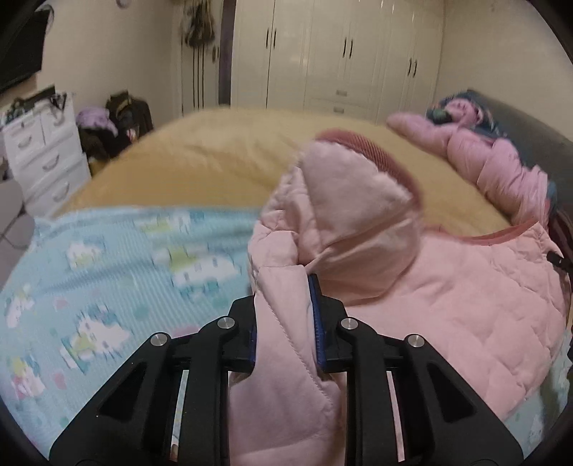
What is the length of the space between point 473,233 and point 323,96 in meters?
2.14

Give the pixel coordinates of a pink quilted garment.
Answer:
[447,297]

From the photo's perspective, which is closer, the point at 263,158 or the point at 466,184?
the point at 263,158

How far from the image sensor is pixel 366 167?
126 mm

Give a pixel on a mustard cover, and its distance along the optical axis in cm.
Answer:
[222,161], 57.4 cm

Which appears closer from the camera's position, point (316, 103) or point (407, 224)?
point (407, 224)

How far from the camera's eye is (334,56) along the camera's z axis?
1.73 m

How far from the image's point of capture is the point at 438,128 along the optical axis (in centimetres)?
96.7

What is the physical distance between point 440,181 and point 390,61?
2000 mm

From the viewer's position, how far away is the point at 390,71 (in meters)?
1.77

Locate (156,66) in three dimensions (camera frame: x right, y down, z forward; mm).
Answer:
(-1545, -1922, 1741)

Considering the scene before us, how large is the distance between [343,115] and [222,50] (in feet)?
5.06

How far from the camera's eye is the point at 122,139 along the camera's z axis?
1091 millimetres

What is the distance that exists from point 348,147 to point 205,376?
142 millimetres

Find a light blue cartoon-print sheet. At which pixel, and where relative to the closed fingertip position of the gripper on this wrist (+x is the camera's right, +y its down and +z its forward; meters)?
[118,265], offset (-0.256, 0.021, 0.132)

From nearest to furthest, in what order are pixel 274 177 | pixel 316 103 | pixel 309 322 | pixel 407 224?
pixel 309 322 → pixel 407 224 → pixel 274 177 → pixel 316 103

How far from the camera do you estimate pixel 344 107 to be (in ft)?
6.88

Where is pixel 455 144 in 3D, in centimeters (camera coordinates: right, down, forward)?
(88.6, -44.0, 84.0)

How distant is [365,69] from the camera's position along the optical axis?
179.6 cm

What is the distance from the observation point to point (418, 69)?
1.69 metres
